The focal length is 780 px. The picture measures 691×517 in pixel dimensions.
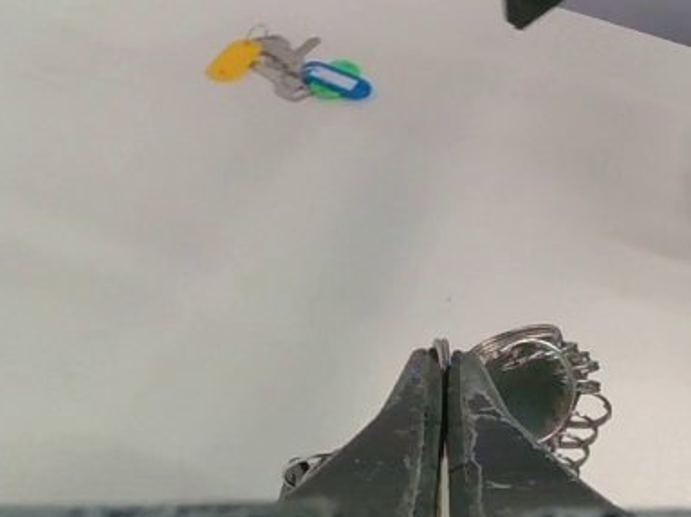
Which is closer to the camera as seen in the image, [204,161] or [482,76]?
[204,161]

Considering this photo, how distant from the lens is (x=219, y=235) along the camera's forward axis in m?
0.420

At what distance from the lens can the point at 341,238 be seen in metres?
0.427

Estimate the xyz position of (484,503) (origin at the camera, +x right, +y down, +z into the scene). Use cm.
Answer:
(1.4, 2.4, 7.6)

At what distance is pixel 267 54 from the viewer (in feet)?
1.795

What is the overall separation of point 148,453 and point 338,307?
114 millimetres

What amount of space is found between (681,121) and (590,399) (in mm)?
288

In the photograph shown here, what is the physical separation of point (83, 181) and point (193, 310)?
0.112m

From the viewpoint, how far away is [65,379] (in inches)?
13.70

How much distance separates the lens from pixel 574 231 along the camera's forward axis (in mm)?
452

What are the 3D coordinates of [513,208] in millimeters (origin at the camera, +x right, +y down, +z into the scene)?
(101, -30, 460)

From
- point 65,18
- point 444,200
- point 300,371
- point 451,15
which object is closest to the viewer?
point 300,371

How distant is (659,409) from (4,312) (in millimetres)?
307

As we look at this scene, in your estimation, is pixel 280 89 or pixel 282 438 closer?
pixel 282 438

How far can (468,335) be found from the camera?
384 millimetres

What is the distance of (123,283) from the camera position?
39.0cm

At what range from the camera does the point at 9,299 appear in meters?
0.377

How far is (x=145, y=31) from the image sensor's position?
0.555 metres

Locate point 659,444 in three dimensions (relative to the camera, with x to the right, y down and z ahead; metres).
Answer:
(0.147, 0.087, 0.347)

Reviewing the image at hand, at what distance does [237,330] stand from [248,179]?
0.112 m

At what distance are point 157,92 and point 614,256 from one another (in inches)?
11.70

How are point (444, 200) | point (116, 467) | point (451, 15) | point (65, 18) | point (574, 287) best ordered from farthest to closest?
point (451, 15), point (65, 18), point (444, 200), point (574, 287), point (116, 467)

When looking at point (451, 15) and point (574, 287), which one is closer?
point (574, 287)
